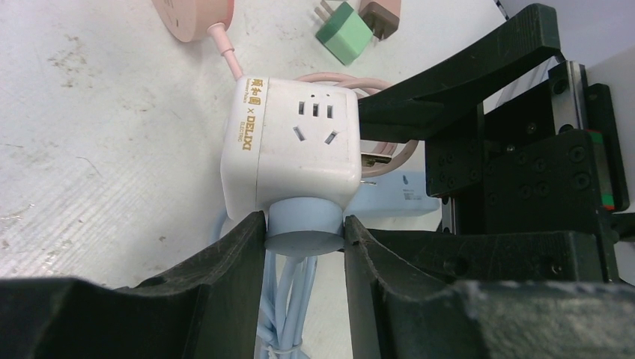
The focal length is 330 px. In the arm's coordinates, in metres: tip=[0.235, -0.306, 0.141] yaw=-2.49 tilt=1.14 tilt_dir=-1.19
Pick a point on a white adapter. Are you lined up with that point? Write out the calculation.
White adapter: at (292, 158)
Spot straight below the gripper: (304, 220)
Gap right in the picture ≈ -0.015 m
Gap up in the picture ≈ 0.024 m
Picture right, in the arm's axes = (cos(yaw), sin(yaw)) = (cos(-2.49), sin(-2.49)) = (-0.795, -0.606)
Picture up, in the arm's axes = (-sin(yaw), cos(yaw)) = (0.606, -0.795)
Move = gap right · picture right + gap up · picture up = -0.015 · (-0.795, -0.606) + 0.024 · (0.606, -0.795) = (0.026, -0.010) m
New position = tip + move = (0.235, -0.306) + (0.026, -0.010) = (0.261, -0.316) m
Distance to move = √(0.026² + (-0.010)²) = 0.028 m
Lined up (within 0.02 m)? 0.028 ≥ 0.02, so no
